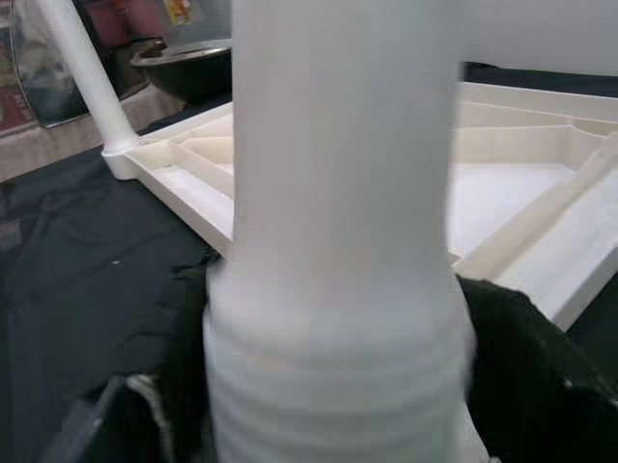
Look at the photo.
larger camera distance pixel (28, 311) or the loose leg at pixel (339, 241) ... Pixel (28, 311).
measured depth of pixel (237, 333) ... 6.3 cm.
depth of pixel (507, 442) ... 6.9 cm.
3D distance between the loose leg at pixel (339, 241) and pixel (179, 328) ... 3.1 cm.
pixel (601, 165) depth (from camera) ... 25.8 cm.
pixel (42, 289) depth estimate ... 30.9 cm.
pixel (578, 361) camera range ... 6.1 cm.
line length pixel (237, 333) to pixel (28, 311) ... 30.5 cm.
